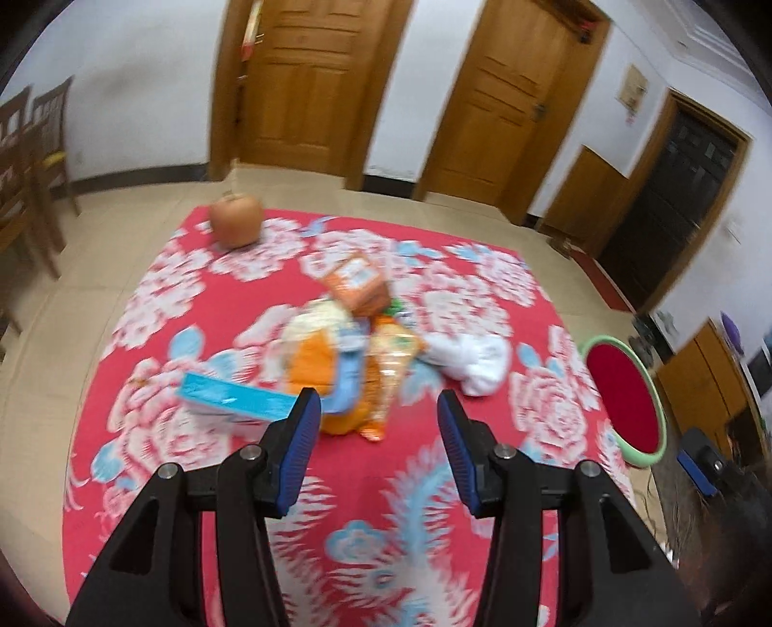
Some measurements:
the crumpled white tissue at <475, 359> real width:
7.2 cm
lens-to-bin at <627, 393> distance:
41.8 cm
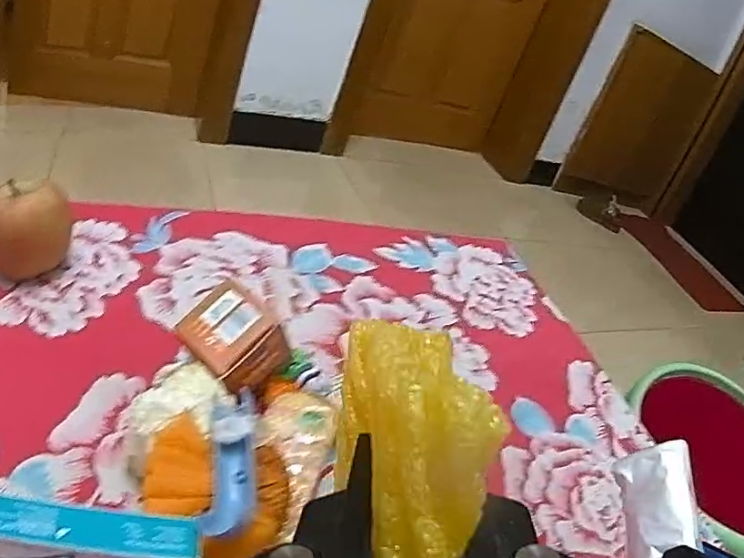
the small orange cardboard box at <235, 333> real width:
5.7 cm
lens-to-reddish apple at <25, 229> distance:
28.5 cm
